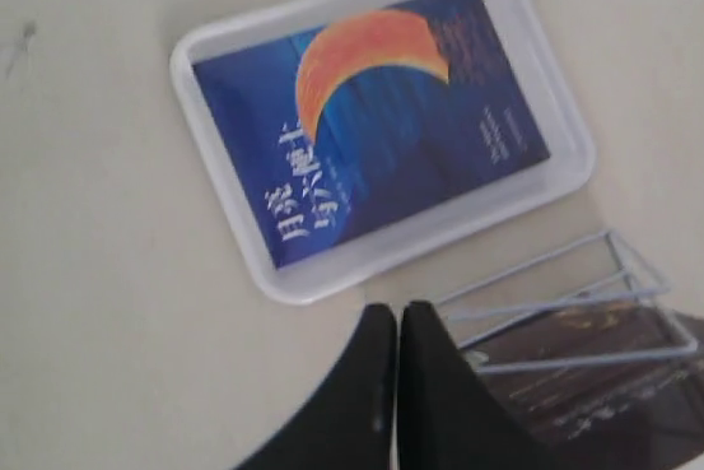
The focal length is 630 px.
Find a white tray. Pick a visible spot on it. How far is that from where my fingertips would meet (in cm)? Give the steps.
Where the fingertips would meet: pixel (402, 350), depth ≈ 12.0 cm
White tray: pixel (337, 269), depth ≈ 40.8 cm
Ahead = object depth − fingertip depth = 40.8 − 12.0 = 28.8 cm
Right of the fingertips ≈ -4.4 cm
Down from the fingertips ≈ 2.4 cm
Total distance = √(ahead² + right² + down²) = √(28.8² + (-4.4)² + 2.4²) = 29.2 cm
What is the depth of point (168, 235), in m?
0.394
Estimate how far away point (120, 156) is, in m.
0.393
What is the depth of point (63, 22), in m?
0.396
